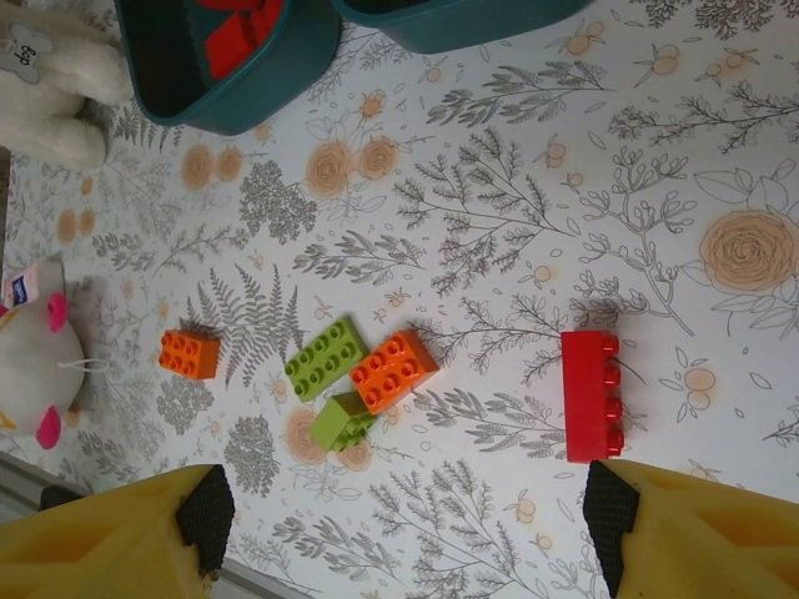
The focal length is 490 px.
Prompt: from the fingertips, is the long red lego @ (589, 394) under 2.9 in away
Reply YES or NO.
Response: NO

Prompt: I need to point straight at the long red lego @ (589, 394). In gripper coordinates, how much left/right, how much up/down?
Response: 3.5 in to the right, 2.7 in down

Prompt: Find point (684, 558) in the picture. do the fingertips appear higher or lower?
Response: higher

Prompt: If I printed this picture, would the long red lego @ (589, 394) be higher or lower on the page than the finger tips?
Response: higher

